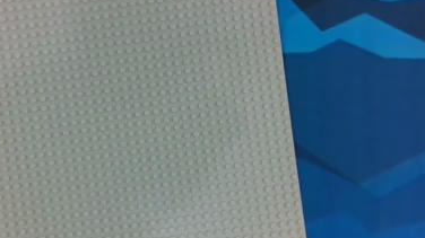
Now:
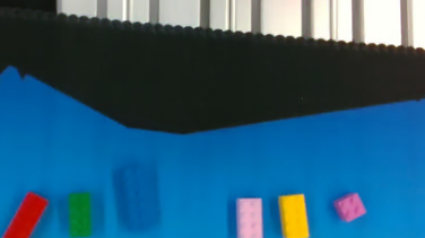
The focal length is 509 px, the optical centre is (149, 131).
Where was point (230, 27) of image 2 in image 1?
out of view
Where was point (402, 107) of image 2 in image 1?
out of view
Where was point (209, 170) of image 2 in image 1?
out of view
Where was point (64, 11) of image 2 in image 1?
out of view
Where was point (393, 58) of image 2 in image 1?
out of view
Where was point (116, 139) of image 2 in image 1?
out of view
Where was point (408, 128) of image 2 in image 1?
out of view
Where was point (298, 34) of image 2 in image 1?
out of view
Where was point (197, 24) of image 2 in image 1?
out of view
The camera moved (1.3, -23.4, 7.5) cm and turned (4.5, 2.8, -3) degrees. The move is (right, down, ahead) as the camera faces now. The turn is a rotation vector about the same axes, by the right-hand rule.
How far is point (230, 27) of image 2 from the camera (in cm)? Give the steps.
Same point in image 1: out of view, so can't triangulate
Estimated depth ≈ 40.3 cm
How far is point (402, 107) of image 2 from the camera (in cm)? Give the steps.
Same point in image 1: out of view, so can't triangulate
Estimated depth ≈ 40.6 cm
